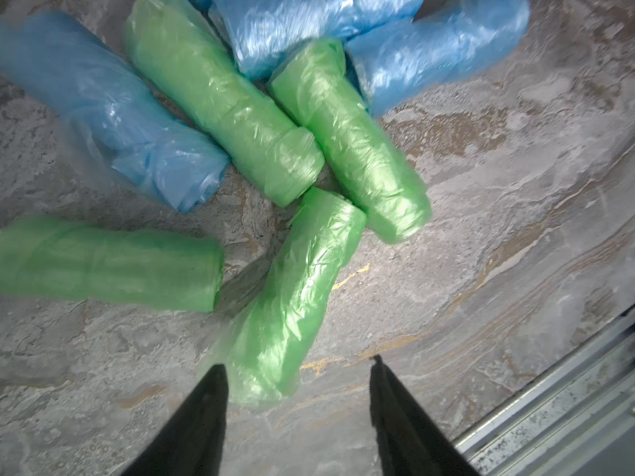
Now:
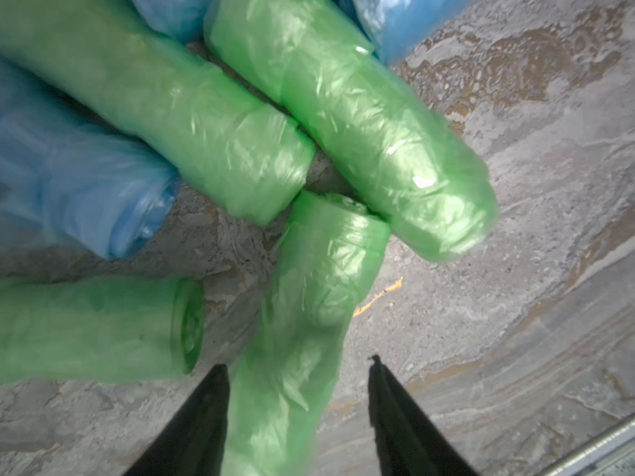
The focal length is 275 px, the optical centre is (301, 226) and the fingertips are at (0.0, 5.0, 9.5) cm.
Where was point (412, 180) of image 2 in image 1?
[383, 185]
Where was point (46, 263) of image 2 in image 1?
[103, 217]
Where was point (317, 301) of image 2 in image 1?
[317, 257]
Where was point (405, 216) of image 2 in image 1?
[377, 208]
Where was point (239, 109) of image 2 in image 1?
[285, 126]
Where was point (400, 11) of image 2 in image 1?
[383, 89]
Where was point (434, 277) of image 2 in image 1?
[391, 266]
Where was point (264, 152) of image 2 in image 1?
[297, 154]
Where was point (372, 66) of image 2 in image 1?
[365, 116]
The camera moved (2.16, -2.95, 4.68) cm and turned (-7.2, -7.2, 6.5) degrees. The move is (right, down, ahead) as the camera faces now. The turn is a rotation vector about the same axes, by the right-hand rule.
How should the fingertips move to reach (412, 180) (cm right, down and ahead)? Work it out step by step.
Match in image 1: (383, 185)
Lens distortion: small
Without the rotation = (383, 185) rotated by (7.2, 7.2, -6.5) degrees = (418, 134)
Disparity in y = 134 − 180 = -46 px
Pixels from centre = 134 − 226 = -92 px
Depth = (focal length × move down − pixels from centre × move ahead) ÷ disparity = (275 × (-2.95) − (-92) × 4.68) ÷ (-46) = (-811.25 − (-430.56)) ÷ (-46) = -380.69 ÷ (-46) = 8.3 cm
Right of the camera = (x − centre x) × depth ÷ focal length = (412 − 301) × 8.3 ÷ 275 = 3.4 cm
Down from the camera = (y − centre y) × depth ÷ focal length = (180 − 226) × 8.3 ÷ 275 = -1.4 cm
From the fingertips = (right, down, depth) − fingertips = (3.4, -1.4, 8.3) − (0.0, 5.0, 9.5) = (3.4, -6.4, -1.2) cm
Between the fingers? no
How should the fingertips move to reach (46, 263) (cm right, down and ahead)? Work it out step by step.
Match in image 1: (103, 217)
Lens distortion: small
Without the rotation = (103, 217) rotated by (7.2, 7.2, -6.5) degrees = (149, 203)
Disparity in x = 149 − 46 = 103 px
Pixels from centre = 149 − 301 = -152 px
Depth = (focal length × move right − pixels from centre × move ahead) ÷ disparity = (275 × 2.16 − (-152) × 4.68) ÷ 103 = (594 − (-711.36)) ÷ 103 = 1305.36 ÷ 103 = 12.7 cm
Right of the camera = (x − centre x) × depth ÷ focal length = (46 − 301) × 12.7 ÷ 275 = -11.8 cm
Down from the camera = (y − centre y) × depth ÷ focal length = (263 − 226) × 12.7 ÷ 275 = 1.7 cm
From the fingertips = (right, down, depth) − fingertips = (-11.8, 1.7, 12.7) − (0.0, 5.0, 9.5) = (-11.8, -3.3, 3.2) cm
Between the fingers? no
